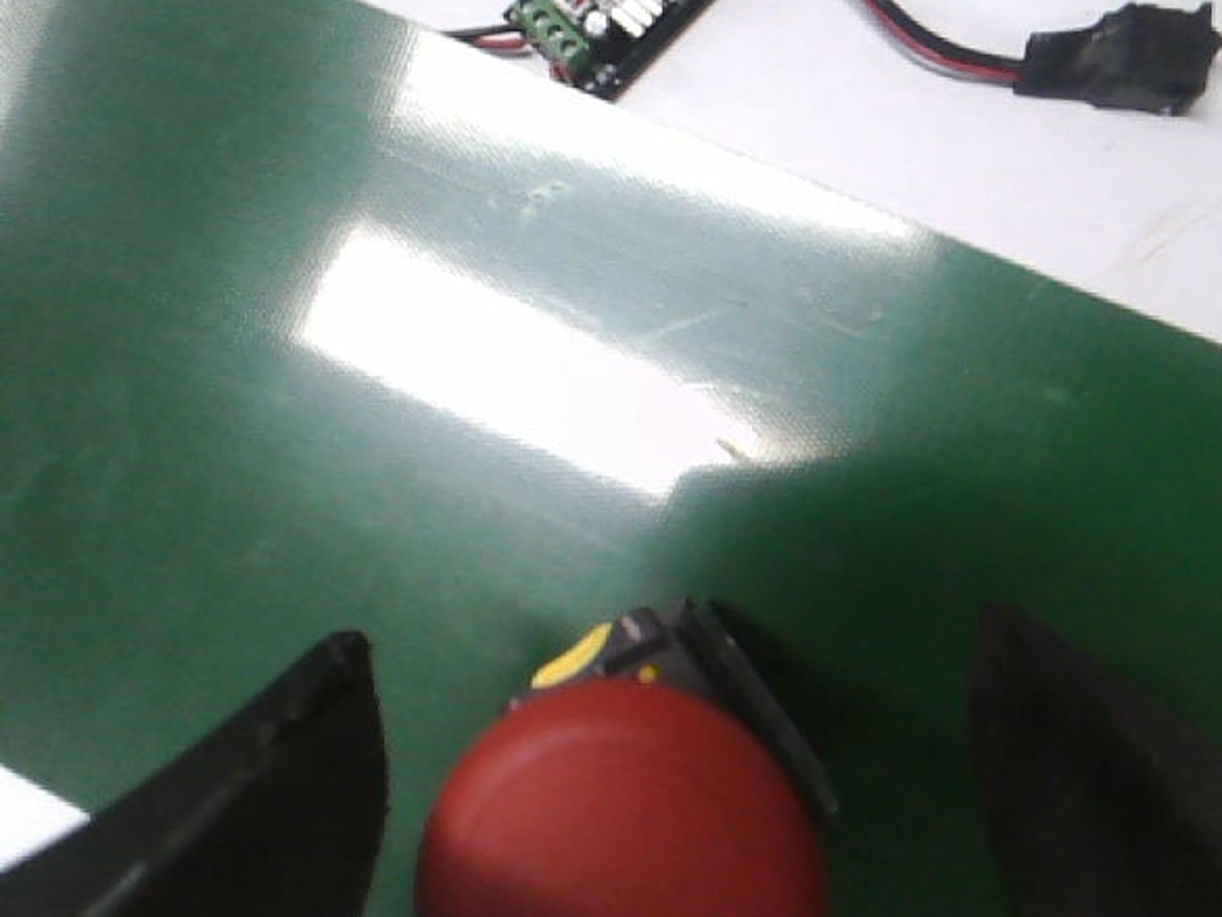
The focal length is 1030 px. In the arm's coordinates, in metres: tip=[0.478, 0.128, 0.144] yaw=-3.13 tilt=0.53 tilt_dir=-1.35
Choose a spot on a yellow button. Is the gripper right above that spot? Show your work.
Yellow button: at (581, 652)
Spot straight below the gripper: (687, 701)
Error right in the picture ≈ -0.016 m
Error up in the picture ≈ 0.004 m
Picture right, in the arm's axes = (cos(yaw), sin(yaw)) = (cos(-3.13), sin(-3.13)) = (-1.000, -0.012)
Picture up, in the arm's axes = (-sin(yaw), cos(yaw)) = (0.012, -1.000)
Move = error right · picture right + error up · picture up = -0.016 · (-1.000, -0.012) + 0.004 · (0.012, -1.000) = (0.016, -0.004) m
Target = tip + move = (0.478, 0.128) + (0.016, -0.004) = (0.494, 0.124) m
Distance to move = √(0.016² + (-0.004)²) = 0.016 m
Lined up (within 0.02 m)? 0.016 < 0.02, so yes
